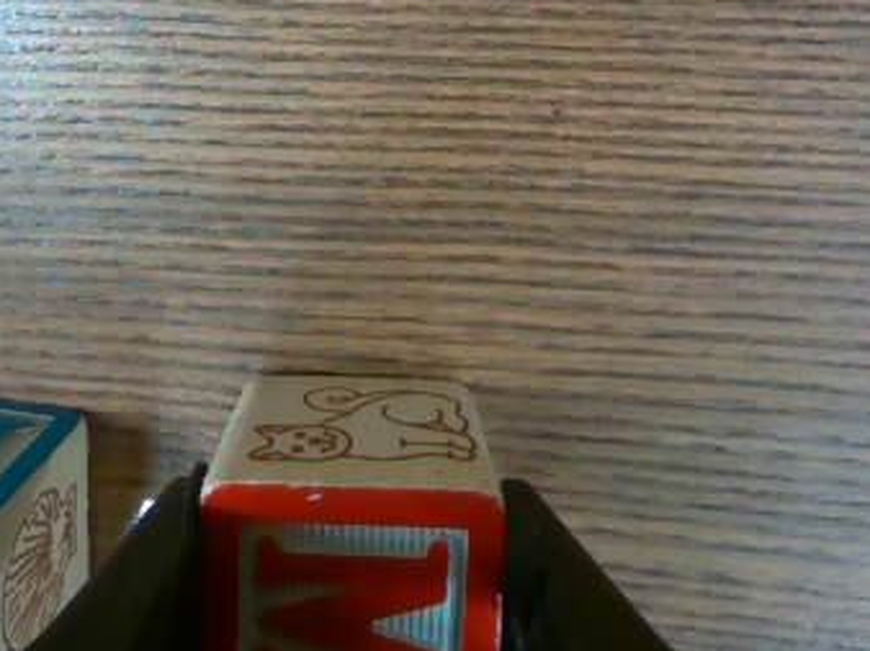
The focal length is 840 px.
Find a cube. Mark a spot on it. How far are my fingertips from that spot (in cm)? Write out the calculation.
Where the fingertips would meet: pixel (355, 520), depth: about 9.5 cm
Cube: pixel (351, 497), depth: about 8.1 cm
Ahead = object depth - fingertip depth = 8.1 - 9.5 = -1.4 cm
Right of the fingertips: about 0.0 cm
Down from the fingertips: about -0.7 cm
Straight-line distance = sqrt(ahead^2 + right^2 + down^2) = sqrt((-1.4)^2 + 0.0^2 + (-0.7)^2) = 1.6 cm
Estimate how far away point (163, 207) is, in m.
0.11
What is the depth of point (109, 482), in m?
0.12
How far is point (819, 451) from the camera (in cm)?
10.5
